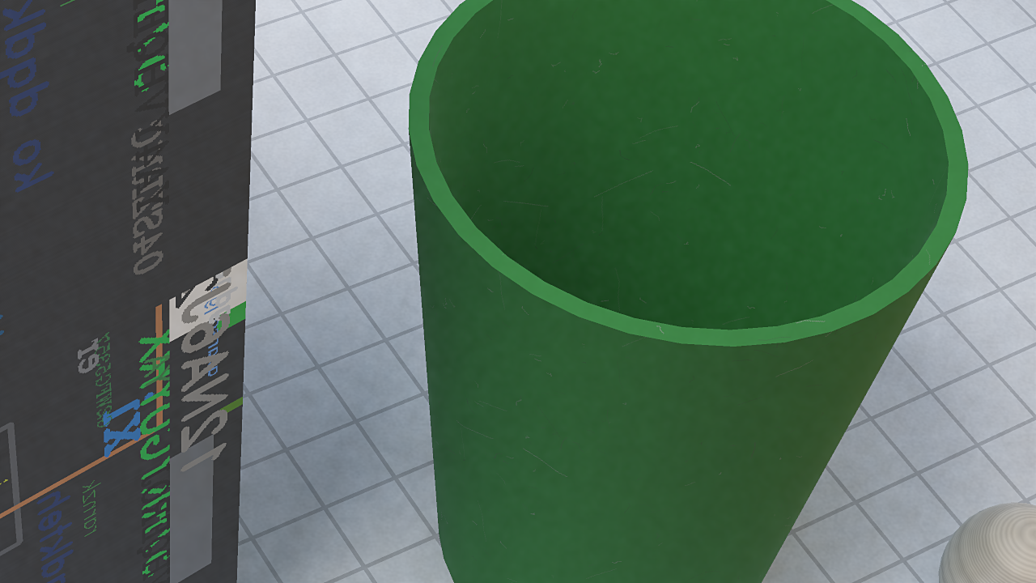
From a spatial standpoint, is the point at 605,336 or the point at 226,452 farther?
the point at 226,452

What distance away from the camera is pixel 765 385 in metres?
0.353

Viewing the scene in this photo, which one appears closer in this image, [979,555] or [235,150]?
[235,150]

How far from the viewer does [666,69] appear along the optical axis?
41.1cm

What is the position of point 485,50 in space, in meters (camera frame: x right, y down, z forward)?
(-0.005, -0.038, 0.390)

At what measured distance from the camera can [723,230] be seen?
0.429 meters

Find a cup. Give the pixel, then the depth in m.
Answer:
(668, 225), 0.432 m

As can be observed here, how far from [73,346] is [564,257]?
0.397ft

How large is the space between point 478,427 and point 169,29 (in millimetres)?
102

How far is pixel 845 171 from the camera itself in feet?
1.325

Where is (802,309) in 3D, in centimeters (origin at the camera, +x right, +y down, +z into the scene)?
(4.8, 0.3, 42.3)

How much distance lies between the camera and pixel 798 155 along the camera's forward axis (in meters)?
0.411

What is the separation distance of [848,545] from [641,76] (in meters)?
0.098

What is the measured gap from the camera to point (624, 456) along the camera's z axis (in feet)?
1.210

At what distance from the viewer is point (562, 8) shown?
0.397 m

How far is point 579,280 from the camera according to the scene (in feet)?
1.442

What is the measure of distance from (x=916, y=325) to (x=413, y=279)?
9.8 cm

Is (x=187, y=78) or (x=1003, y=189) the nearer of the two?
(x=187, y=78)
